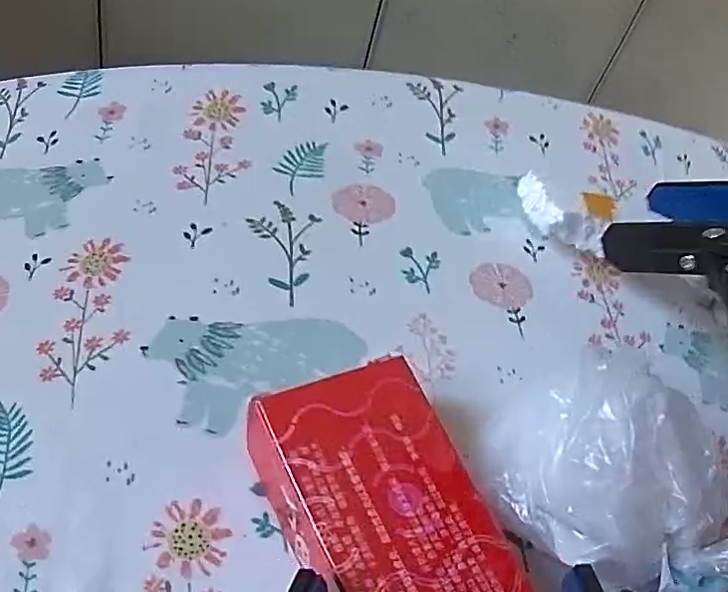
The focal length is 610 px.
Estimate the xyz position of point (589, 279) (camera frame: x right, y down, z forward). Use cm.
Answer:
(8.5, -0.8, 22.4)

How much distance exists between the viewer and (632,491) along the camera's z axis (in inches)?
4.74

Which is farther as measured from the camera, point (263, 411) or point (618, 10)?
point (618, 10)

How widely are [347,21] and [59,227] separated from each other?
0.761m

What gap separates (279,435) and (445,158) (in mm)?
151

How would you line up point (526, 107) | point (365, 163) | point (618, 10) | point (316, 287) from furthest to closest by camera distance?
point (618, 10) → point (526, 107) → point (365, 163) → point (316, 287)

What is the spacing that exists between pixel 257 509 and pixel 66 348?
2.98 inches

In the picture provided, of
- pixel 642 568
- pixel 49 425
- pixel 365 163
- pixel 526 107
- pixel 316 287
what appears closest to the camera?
pixel 642 568

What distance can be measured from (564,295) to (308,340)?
9.6 centimetres

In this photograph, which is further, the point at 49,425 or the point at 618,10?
the point at 618,10

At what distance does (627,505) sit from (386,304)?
0.101 metres

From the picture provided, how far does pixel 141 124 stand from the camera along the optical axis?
0.743ft

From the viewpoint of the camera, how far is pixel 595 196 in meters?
0.246

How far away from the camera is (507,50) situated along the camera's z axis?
91.6cm

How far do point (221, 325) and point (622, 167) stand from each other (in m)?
0.200

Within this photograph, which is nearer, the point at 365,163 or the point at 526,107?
the point at 365,163

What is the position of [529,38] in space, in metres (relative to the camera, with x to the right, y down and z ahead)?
(0.243, -0.421, 0.898)

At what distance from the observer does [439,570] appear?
121 mm

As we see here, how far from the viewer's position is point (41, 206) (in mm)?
199

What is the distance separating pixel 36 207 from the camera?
198 mm

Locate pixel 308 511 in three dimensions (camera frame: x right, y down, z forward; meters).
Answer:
(-0.013, 0.046, 0.126)

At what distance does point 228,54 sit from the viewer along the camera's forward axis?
86.1 cm

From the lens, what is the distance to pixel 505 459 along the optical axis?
0.141 meters
